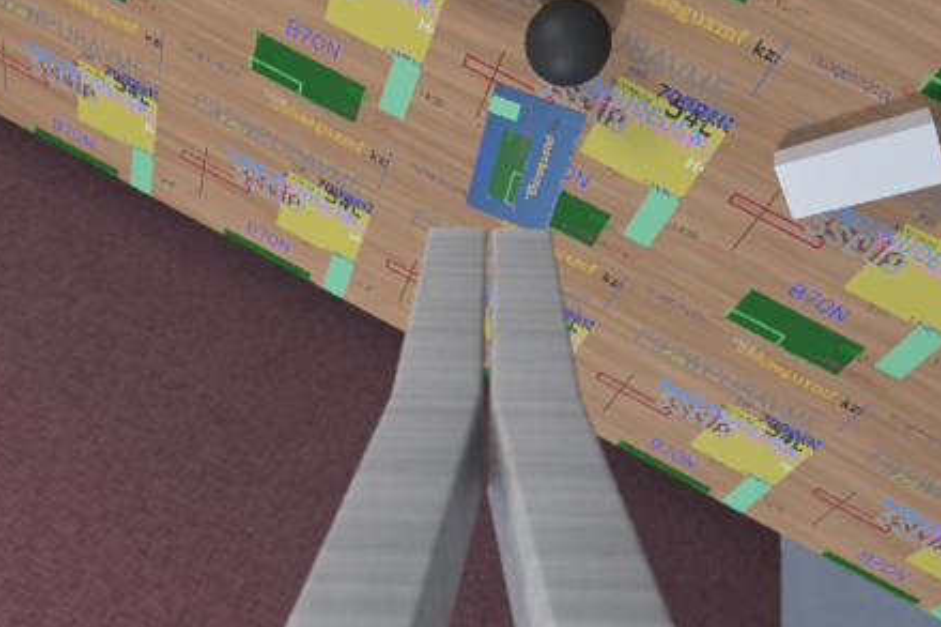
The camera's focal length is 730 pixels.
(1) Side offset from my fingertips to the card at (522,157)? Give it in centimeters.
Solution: Right by 1.7 cm
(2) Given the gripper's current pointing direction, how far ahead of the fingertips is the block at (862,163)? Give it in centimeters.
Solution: 21.1 cm
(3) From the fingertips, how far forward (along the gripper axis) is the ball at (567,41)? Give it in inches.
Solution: 9.4 in
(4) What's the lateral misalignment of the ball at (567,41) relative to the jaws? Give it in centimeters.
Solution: Right by 3.3 cm
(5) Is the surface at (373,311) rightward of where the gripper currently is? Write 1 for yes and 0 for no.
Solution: 0
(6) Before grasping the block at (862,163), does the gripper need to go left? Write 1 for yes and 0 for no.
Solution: 0
